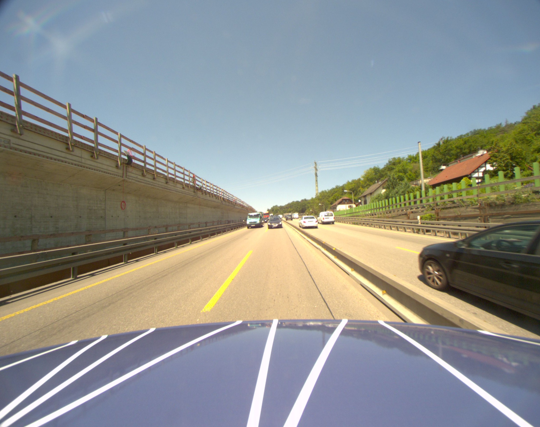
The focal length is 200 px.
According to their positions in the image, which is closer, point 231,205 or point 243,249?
point 243,249

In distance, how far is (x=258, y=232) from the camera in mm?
20985

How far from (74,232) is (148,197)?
5.66 meters

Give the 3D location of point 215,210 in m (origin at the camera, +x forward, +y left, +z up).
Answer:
(31.12, 8.13, 0.37)

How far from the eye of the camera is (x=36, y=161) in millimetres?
7367

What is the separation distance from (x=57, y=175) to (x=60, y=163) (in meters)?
0.62

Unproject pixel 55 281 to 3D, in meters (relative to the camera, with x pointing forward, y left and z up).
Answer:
(6.25, 6.34, -2.01)

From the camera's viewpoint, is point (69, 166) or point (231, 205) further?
point (231, 205)

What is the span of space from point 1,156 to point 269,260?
8946 millimetres

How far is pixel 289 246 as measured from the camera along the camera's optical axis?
10.8 metres

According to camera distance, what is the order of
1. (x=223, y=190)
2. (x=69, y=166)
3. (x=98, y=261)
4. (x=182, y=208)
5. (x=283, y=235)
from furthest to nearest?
(x=223, y=190) > (x=182, y=208) > (x=283, y=235) > (x=69, y=166) > (x=98, y=261)

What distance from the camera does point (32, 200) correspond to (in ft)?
26.4

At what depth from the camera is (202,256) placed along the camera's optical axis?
926cm

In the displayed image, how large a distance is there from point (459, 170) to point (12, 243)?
5171 cm

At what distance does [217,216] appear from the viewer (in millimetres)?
31858

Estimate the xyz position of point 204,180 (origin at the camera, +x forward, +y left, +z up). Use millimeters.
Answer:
(23620, 7422, 3693)

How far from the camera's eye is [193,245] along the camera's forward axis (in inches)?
537

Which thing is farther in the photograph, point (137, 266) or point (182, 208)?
point (182, 208)

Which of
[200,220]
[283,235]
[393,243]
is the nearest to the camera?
[393,243]

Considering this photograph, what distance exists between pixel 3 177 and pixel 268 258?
31.1 ft

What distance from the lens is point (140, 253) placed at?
845cm

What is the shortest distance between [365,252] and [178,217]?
1667cm

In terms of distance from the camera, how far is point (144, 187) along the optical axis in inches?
520
